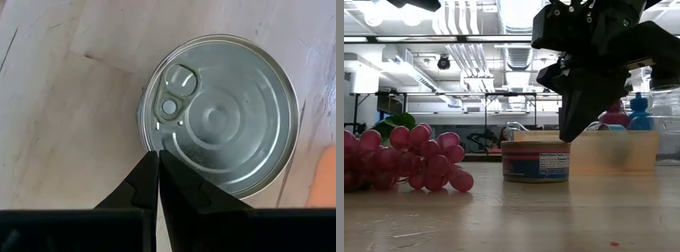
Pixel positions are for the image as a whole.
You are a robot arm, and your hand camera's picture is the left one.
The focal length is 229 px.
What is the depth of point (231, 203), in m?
0.06
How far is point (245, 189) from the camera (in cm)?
12.0
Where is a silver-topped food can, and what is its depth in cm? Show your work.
Location: (225, 126)
Endpoints: (154, 72), (294, 146)
Size in pixels = √((294 − 154)² + (146 − 72)²) = 158 px
Physical size ≈ 8.3 cm
Depth = focal length × physical size ÷ size in pixels = 229 × 8.3 ÷ 158 = 12.0 cm
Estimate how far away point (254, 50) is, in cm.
11.6
